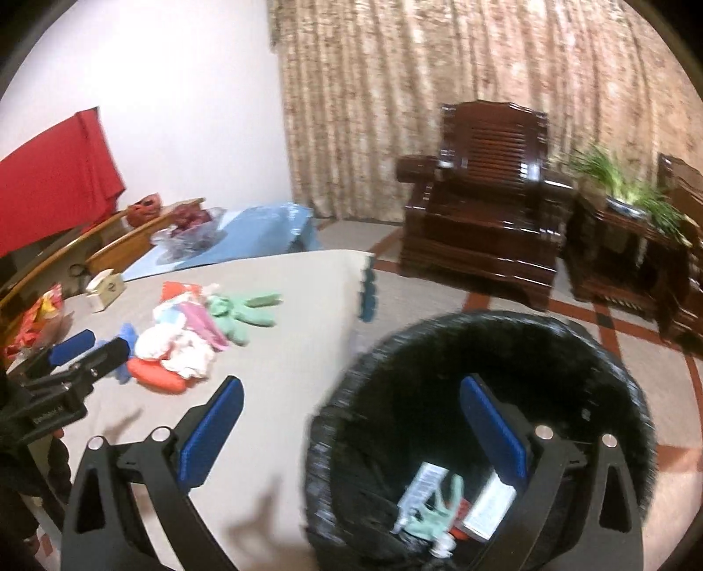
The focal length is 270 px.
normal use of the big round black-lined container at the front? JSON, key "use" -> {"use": "holding trash"}
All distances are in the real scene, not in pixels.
Tell me the distance between the spot at column 284, row 173 and the spot at column 499, row 205. -> 6.5 feet
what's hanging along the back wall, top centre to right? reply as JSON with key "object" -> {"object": "patterned curtain"}
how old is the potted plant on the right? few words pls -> Can't tell from a photo
What's the length of the vector from the dark wooden armchair at column 483, row 211 to the white box at column 490, row 512? -> 4.4 feet
